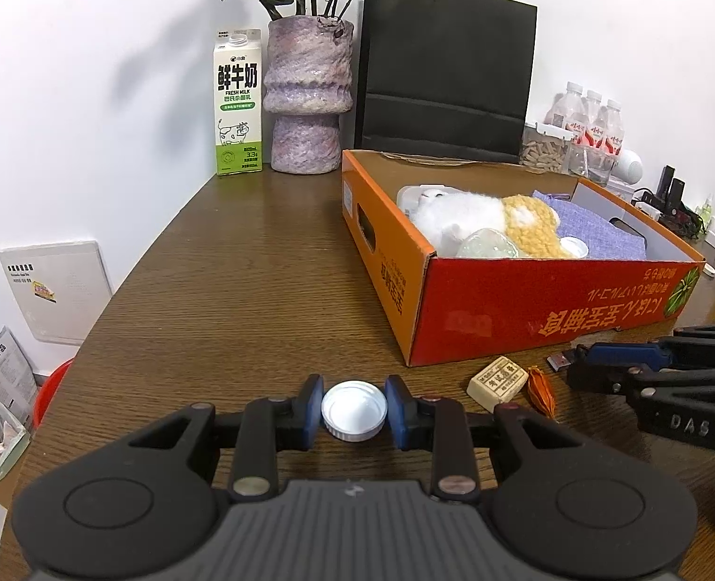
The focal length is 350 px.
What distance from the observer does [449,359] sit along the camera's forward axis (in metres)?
0.20

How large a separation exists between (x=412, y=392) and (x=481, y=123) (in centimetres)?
46.0

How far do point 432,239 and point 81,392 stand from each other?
0.24m

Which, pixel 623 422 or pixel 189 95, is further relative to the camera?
pixel 189 95

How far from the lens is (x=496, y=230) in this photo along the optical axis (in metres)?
0.22

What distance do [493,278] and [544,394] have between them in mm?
73

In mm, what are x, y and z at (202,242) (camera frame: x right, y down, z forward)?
(-150, -47, 315)

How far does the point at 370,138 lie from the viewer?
1.580 feet

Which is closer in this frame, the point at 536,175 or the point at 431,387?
the point at 431,387

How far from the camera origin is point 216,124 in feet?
1.49

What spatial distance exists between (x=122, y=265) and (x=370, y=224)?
70.7 centimetres

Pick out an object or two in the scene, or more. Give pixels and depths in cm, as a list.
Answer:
- milk carton (239, 100): 44.8 cm
- wooden table (246, 283): 26.1 cm
- vase (307, 95): 42.8 cm
- white bottle cap (354, 413): 14.1 cm
- box (523, 312): 18.5 cm
- purple cloth (594, 232): 29.9 cm

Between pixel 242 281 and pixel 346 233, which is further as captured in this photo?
pixel 346 233

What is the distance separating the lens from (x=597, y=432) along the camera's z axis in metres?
0.16

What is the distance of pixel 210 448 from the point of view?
0.265 feet

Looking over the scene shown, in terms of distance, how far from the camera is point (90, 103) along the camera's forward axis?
1.552ft

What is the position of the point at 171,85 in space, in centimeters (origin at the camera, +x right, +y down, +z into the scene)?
(-33.5, -37.3, 49.3)

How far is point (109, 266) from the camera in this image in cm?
68.2
